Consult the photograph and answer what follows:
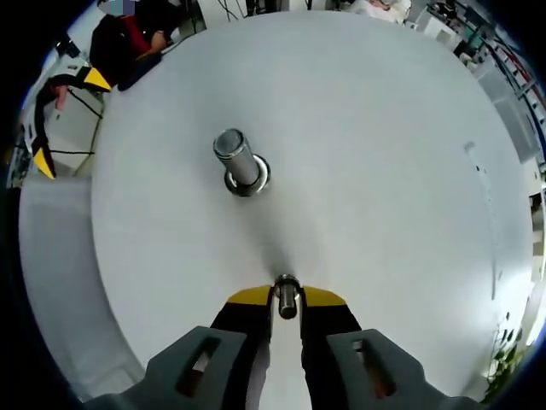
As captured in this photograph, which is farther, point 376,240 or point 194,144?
point 194,144

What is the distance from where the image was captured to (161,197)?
15.4 centimetres

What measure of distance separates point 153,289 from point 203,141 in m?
0.16

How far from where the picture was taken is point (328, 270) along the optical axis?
5.46 inches

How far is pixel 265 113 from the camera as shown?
164mm

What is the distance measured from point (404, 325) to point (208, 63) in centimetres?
41.3

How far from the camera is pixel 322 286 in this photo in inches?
5.38

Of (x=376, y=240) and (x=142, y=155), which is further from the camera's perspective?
(x=142, y=155)

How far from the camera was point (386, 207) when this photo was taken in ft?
0.48

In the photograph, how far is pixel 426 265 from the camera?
134 mm

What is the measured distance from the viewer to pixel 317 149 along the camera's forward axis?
0.16 m

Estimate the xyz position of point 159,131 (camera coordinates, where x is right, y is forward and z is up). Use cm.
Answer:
(-14.5, 16.8, 9.5)

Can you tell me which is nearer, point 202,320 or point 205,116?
point 202,320

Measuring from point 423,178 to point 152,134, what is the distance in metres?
0.32

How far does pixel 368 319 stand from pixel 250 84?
276 mm

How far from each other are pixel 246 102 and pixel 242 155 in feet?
0.38

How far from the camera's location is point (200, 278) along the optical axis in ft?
0.46

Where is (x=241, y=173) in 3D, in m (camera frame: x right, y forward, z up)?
(-0.025, 0.114, 0.023)

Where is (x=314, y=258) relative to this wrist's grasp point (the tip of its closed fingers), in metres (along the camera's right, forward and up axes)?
(0.024, 0.015, 0.023)

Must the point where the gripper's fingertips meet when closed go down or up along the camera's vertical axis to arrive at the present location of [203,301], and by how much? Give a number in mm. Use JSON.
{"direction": "down", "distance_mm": 20}

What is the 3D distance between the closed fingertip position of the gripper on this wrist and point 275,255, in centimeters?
3.1

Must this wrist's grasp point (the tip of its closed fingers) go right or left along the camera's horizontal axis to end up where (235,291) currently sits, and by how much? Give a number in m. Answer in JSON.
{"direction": "left", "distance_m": 0.041}

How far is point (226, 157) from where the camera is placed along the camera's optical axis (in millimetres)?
89

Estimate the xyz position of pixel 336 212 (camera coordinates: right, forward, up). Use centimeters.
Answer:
(4.7, 14.6, -0.2)

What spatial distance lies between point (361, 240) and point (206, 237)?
133mm
